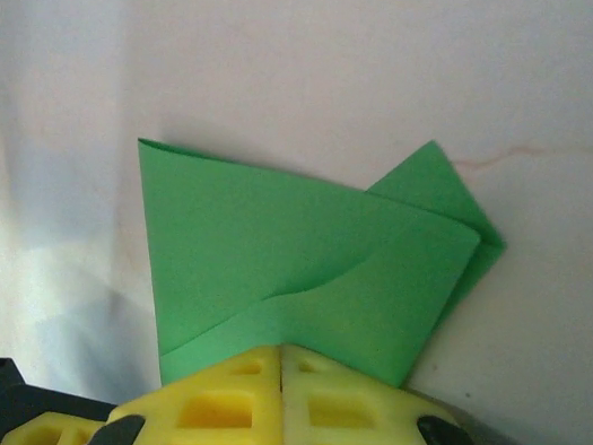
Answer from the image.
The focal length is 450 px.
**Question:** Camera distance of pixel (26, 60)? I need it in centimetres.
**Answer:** Approximately 16.2 cm.

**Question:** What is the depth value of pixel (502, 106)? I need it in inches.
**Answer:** Approximately 2.2 in.

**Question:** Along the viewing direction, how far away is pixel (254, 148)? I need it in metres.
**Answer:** Maybe 0.088 m.

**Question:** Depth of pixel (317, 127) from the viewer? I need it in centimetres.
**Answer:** Roughly 7.6 cm from the viewpoint.

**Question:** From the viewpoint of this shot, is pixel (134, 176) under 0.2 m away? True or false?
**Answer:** true

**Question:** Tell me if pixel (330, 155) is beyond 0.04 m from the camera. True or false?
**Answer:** true

